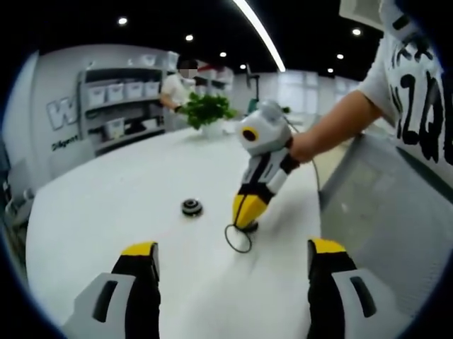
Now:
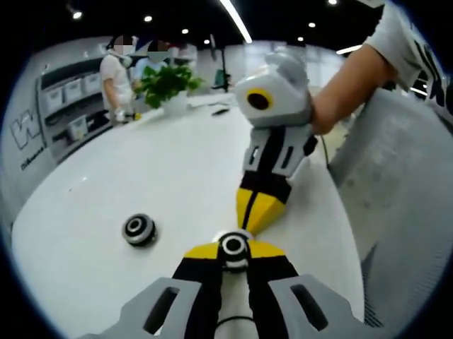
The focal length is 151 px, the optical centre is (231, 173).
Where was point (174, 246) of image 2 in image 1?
[212, 217]
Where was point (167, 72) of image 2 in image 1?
[209, 101]
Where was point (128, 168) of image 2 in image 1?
[178, 173]
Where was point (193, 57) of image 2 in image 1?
[230, 81]
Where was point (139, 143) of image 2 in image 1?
[183, 156]
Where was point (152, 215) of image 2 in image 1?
[199, 202]
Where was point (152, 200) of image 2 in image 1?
[199, 194]
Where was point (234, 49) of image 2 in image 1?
[268, 77]
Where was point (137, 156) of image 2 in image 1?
[184, 166]
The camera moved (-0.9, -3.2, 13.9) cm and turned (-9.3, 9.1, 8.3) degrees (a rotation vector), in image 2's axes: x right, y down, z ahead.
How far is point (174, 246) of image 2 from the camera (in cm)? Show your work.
In image 1: (212, 217)
Lens distortion: too large to triangulate
Estimated depth ≈ 13.9 cm
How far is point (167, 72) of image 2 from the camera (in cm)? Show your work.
In image 1: (209, 101)
Lens distortion: too large to triangulate
Estimated depth ≈ 56.2 cm
